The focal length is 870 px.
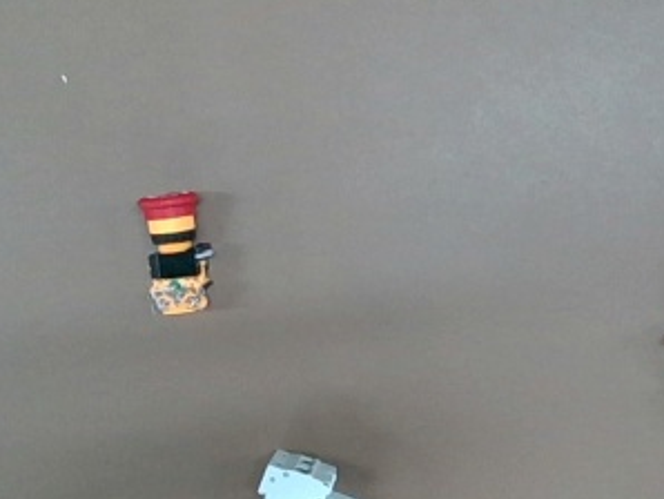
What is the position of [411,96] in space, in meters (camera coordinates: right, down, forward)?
(0.053, -0.100, 0.568)

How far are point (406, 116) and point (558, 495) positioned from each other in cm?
27.7

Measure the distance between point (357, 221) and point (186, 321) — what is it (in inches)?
5.31

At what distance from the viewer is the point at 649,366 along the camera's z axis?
561mm

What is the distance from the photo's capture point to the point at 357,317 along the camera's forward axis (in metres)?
0.583

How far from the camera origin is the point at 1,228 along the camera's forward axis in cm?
60.8

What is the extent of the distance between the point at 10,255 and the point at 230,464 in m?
0.206

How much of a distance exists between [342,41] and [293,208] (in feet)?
0.375

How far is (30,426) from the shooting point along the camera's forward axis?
61.6 centimetres

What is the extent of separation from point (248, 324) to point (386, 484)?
0.145 meters

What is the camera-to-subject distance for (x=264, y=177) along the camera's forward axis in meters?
0.584

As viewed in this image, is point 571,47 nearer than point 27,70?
Yes

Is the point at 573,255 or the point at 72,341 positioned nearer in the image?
the point at 573,255

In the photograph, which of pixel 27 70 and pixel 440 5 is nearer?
pixel 440 5

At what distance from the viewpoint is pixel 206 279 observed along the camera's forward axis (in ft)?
1.887

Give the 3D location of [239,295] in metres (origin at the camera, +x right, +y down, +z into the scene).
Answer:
(-0.061, 0.031, 0.591)

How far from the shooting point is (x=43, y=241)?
605 mm

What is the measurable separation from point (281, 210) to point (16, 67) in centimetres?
19.9

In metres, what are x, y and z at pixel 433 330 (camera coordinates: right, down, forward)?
(0.069, 0.055, 0.577)

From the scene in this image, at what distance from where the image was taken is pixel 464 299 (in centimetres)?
57.3

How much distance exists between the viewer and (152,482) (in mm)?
609
